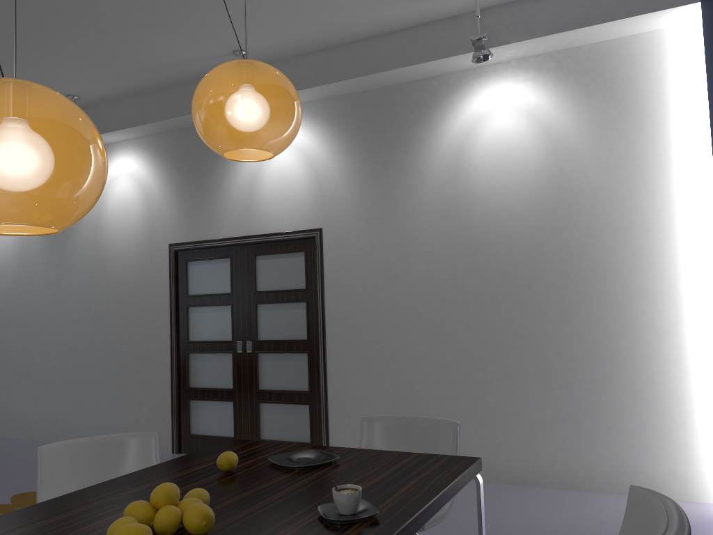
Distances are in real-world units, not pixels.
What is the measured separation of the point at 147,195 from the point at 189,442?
2.52 metres

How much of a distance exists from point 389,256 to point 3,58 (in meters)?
3.56

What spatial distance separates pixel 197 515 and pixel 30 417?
21.2ft

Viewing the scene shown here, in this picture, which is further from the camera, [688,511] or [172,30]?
[172,30]

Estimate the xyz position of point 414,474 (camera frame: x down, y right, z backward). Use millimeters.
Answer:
(692, 195, -2070)

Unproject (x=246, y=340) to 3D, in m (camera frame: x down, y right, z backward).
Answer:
(0.68, -1.02, -5.73)

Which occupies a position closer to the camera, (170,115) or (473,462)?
(473,462)

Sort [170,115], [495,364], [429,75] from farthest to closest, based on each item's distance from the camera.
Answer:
[170,115]
[429,75]
[495,364]

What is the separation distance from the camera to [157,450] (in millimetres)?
2862

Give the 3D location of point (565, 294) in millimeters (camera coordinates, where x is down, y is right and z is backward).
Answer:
(194, 1512, -4478)

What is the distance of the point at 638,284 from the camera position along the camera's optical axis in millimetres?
4267

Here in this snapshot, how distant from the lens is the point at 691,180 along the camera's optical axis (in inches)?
163

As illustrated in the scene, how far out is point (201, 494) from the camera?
5.66 ft

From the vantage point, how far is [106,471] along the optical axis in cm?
279

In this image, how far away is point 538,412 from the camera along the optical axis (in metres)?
4.52

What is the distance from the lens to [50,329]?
22.6 ft

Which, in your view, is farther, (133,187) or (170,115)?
(133,187)

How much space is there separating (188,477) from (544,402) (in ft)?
10.1

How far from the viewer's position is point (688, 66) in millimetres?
4186

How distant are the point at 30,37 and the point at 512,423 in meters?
4.68

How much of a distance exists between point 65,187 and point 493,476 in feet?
13.7

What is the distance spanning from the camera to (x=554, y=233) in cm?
453

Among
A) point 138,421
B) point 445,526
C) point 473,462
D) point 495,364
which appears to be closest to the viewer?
point 473,462
